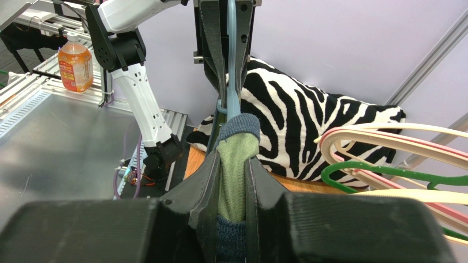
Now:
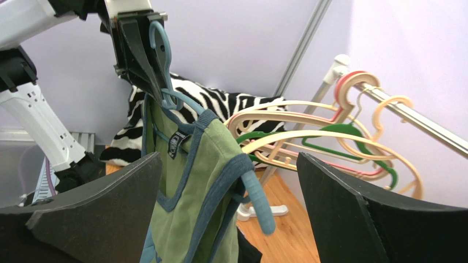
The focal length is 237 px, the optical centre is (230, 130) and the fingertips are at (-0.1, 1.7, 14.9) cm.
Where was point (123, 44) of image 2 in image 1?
[201, 28]
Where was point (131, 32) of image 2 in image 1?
[209, 13]
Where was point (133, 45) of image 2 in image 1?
[208, 30]
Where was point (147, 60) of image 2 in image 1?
[221, 49]
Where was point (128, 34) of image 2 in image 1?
[206, 15]
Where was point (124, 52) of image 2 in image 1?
[202, 37]
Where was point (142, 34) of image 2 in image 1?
[222, 17]
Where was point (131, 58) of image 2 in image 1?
[206, 45]
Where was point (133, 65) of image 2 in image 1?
[207, 54]
